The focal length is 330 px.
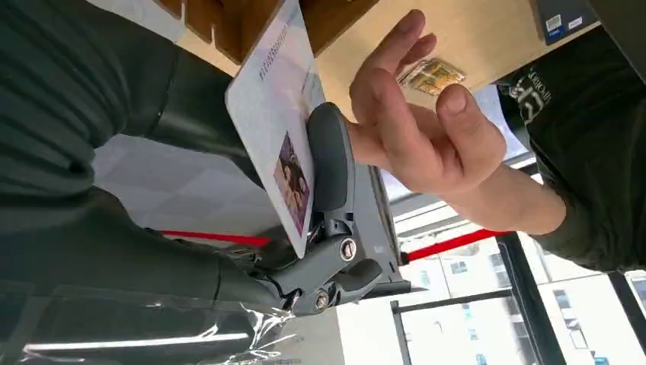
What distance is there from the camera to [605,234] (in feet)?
1.75

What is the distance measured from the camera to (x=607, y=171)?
0.54 meters

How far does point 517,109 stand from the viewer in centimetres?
81.3

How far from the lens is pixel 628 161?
0.52 meters

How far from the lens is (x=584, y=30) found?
1.460 feet

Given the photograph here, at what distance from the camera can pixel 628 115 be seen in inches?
20.74

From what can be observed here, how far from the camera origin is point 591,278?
2378 mm

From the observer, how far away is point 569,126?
610 millimetres

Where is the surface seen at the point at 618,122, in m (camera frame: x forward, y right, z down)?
(0.538, 0.486, -0.103)

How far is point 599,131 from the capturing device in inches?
22.03
